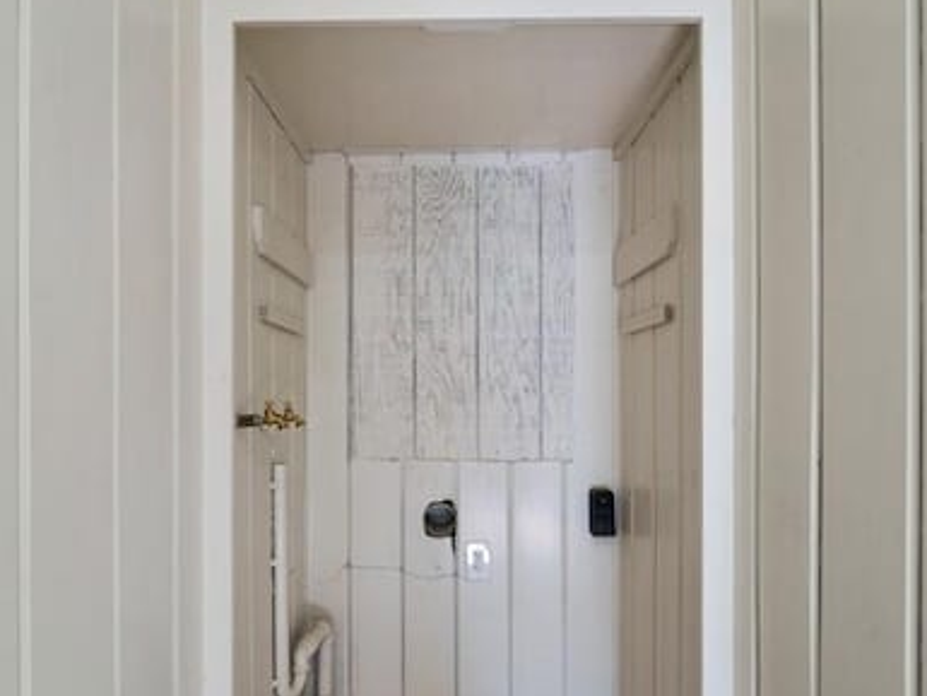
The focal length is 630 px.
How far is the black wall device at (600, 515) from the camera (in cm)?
196.5
